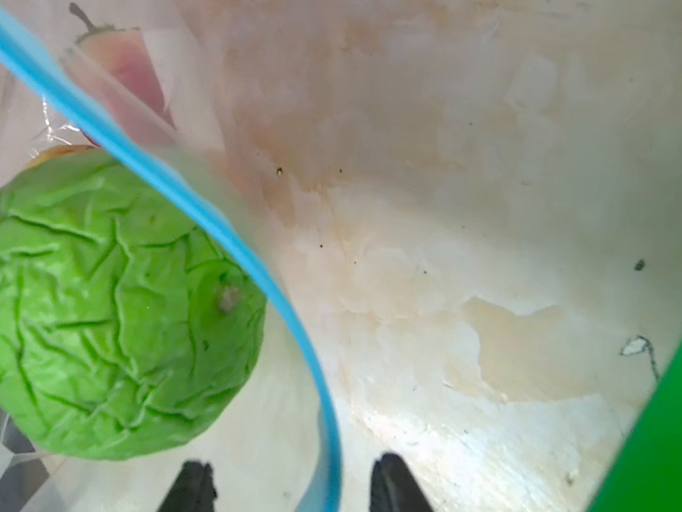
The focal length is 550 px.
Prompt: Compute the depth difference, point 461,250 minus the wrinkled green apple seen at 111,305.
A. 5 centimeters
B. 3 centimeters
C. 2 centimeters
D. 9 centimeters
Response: D.

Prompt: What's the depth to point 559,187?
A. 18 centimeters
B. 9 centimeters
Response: A.

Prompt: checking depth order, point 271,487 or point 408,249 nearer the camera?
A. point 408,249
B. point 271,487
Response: A.

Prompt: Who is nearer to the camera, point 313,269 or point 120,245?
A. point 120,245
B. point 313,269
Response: A.

